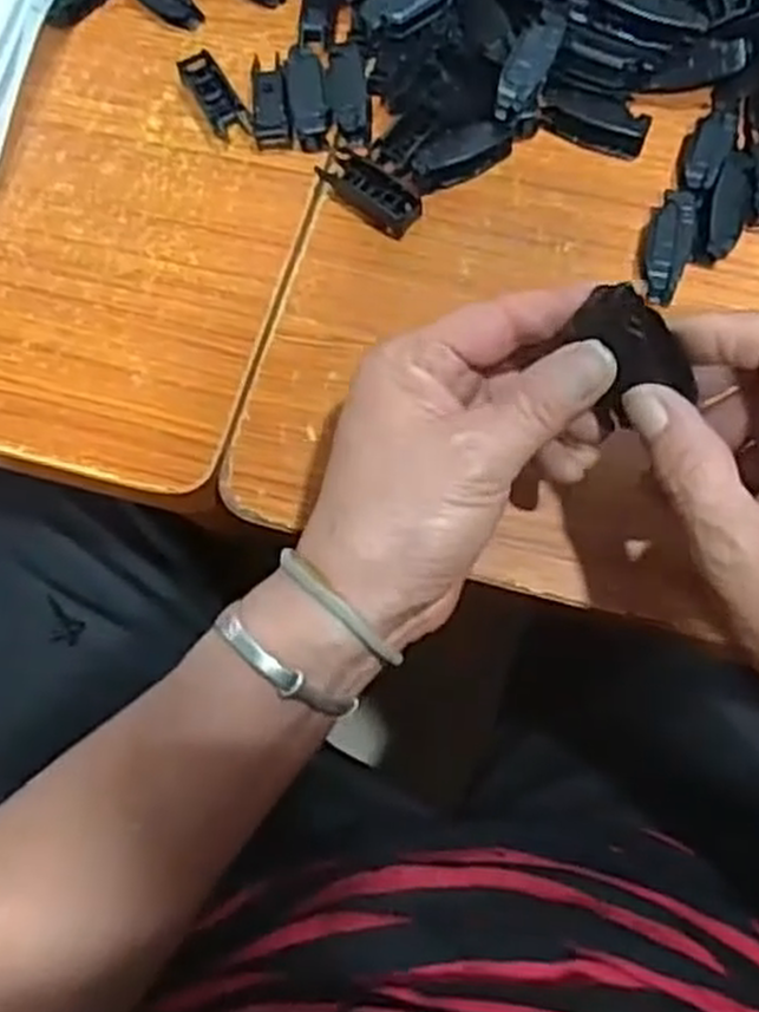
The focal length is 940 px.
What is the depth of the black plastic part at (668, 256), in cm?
40.5
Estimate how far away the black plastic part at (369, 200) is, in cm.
41.6
